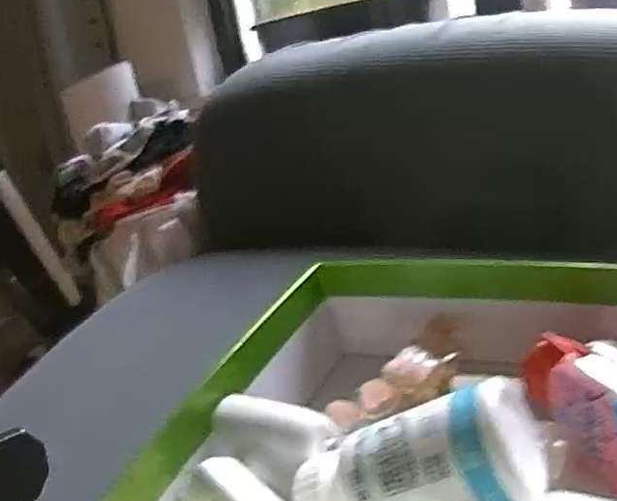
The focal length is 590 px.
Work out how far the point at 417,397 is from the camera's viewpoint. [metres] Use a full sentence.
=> In this image, the depth of the point at 417,397 is roughly 0.283 metres.
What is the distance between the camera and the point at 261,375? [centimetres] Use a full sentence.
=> From where the picture was taken, the point at 261,375 is about 32.0 centimetres away.
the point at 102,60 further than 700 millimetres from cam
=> Yes
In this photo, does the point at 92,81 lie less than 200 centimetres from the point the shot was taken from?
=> Yes
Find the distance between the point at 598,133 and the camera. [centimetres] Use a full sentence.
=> The point at 598,133 has a depth from the camera of 47.3 centimetres.
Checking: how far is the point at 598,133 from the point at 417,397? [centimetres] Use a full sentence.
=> Going straight from the point at 598,133 to the point at 417,397 covers 32.7 centimetres.
